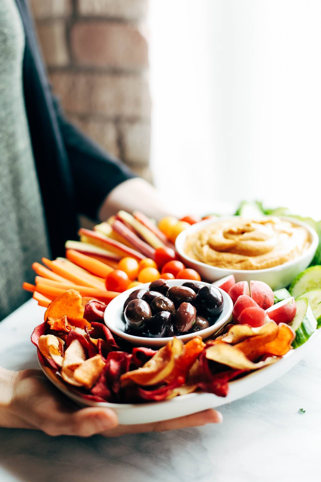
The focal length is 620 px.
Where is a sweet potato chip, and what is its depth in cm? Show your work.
Position in the image: (156, 366)
Opposite edges: (123, 385), (183, 345)
Size in the image = √((183 - 123)² + (385 - 345)²) = 72 px
Physical size ≈ 5.3 cm
Depth = focal length · physical size / size in the image = 620 · 5.3 / 72 = 45.6 cm
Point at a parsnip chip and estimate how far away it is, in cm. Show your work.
Position in the image: (234, 357)
Opposite edges: (206, 350), (275, 361)
Size in the image = √((275 - 206)² + (361 - 350)²) = 70 px
Physical size ≈ 5.3 cm
Depth = focal length · physical size / size in the image = 620 · 5.3 / 70 = 46.9 cm
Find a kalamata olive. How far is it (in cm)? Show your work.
Position in the image: (137, 314)
Opposite edges: (135, 329), (140, 299)
Size in the image = √((140 - 135)² + (329 - 299)²) = 30 px
Physical size ≈ 2.5 cm
Depth = focal length · physical size / size in the image = 620 · 2.5 / 30 = 51.7 cm
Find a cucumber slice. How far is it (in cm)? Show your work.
Position in the image: (303, 322)
Opposite edges: (300, 346), (306, 298)
Size in the image = √((306 - 300)² + (346 - 298)²) = 48 px
Physical size ≈ 4.0 cm
Depth = focal length · physical size / size in the image = 620 · 4.0 / 48 = 51.7 cm
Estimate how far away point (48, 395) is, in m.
0.48
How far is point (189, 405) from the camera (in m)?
0.46
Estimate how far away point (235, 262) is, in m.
0.65
